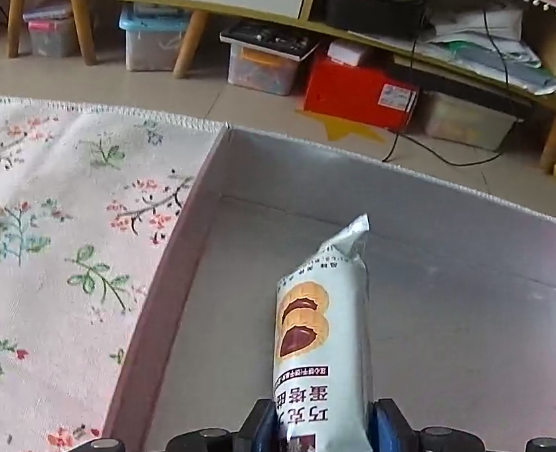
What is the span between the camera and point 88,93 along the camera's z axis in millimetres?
953

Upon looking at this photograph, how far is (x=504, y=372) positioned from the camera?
21.7cm

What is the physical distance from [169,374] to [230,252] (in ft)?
0.236

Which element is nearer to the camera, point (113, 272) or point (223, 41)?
point (113, 272)

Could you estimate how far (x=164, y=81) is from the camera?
103.3 centimetres

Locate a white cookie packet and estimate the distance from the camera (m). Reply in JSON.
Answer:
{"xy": [325, 369], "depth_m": 0.139}

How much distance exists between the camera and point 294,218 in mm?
262

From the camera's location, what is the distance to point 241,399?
0.182 meters

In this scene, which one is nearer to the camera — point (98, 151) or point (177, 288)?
point (177, 288)

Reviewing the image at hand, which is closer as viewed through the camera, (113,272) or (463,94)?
(113,272)

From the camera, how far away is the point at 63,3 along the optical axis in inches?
38.08

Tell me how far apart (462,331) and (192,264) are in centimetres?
13.5

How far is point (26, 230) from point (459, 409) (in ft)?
0.726

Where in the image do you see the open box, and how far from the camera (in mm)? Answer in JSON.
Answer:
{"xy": [395, 177], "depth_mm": 248}

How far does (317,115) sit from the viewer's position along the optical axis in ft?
3.355

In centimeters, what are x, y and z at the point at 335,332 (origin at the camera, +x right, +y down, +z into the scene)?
(1.7, 3.3, 14.9)

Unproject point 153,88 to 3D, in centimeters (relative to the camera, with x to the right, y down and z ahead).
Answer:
(-26.6, -29.5, 100.2)

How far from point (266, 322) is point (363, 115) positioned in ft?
2.853

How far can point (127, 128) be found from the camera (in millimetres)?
294
